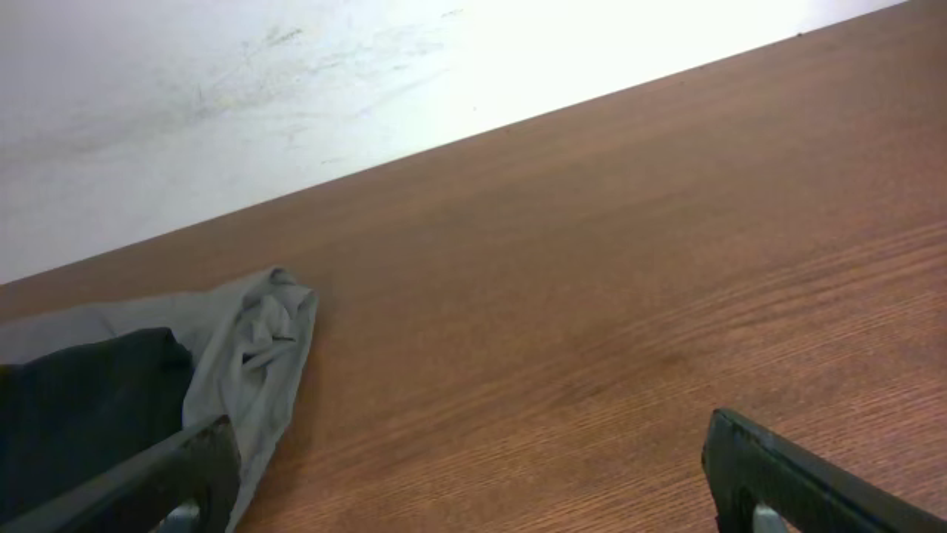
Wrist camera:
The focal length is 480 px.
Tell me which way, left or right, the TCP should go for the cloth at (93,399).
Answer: Left.
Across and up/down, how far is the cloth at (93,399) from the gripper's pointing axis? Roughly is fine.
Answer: 21 centimetres left / 11 centimetres down.
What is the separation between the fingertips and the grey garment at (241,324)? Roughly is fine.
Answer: 27 centimetres.
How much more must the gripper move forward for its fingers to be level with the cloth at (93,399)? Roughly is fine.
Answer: 13 centimetres.
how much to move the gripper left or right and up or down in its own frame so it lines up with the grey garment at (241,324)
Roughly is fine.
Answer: 16 centimetres left / 10 centimetres down.
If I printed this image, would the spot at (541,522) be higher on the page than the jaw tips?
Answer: No.
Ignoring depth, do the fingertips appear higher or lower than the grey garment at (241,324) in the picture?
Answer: Lower.
